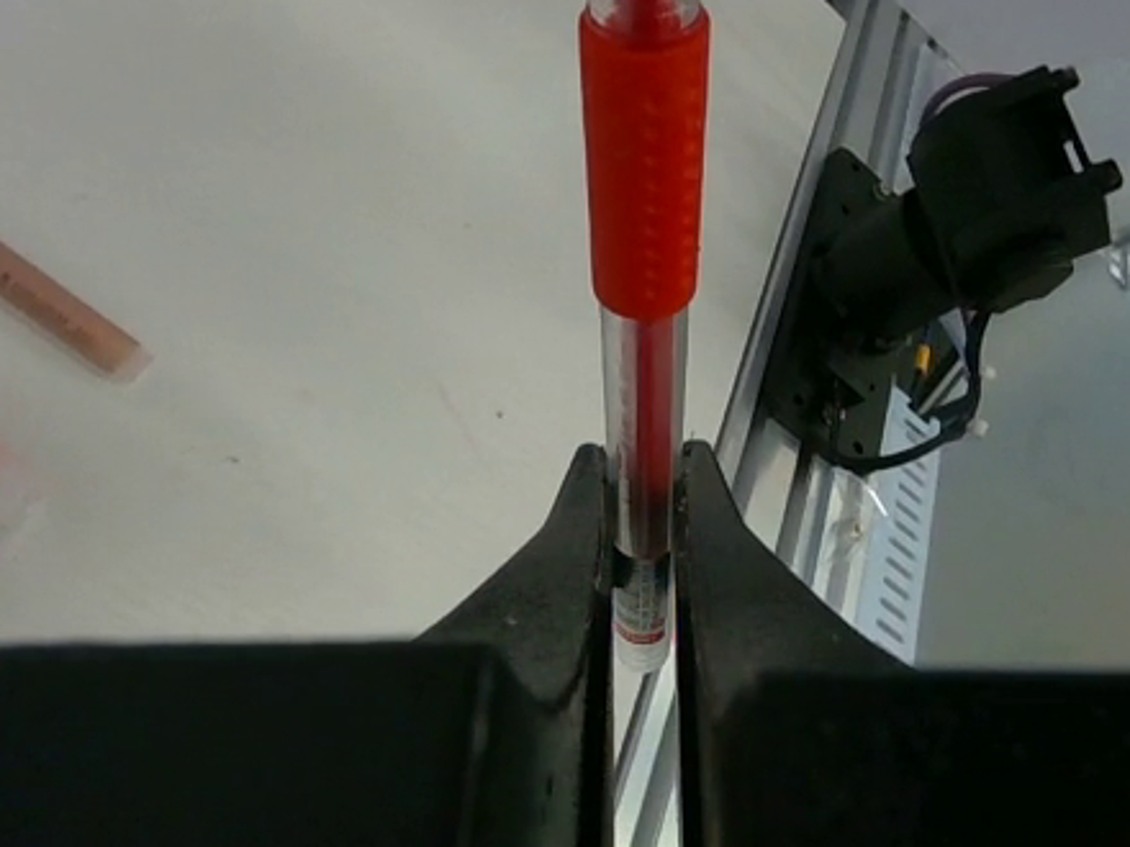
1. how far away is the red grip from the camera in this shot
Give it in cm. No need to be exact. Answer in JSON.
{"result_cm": 9}
